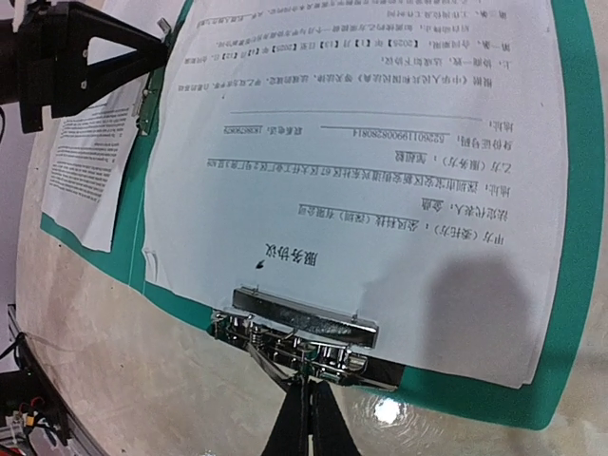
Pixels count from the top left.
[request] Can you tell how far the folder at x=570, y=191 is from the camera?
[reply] 9.0 centimetres
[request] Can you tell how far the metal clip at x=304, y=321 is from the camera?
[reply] 12.5 centimetres
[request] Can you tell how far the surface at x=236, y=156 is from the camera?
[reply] 16.1 centimetres
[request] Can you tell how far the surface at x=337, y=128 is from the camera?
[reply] 13.6 centimetres
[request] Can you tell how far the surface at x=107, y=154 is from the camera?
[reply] 23.7 centimetres
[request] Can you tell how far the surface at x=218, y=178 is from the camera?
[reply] 16.6 centimetres
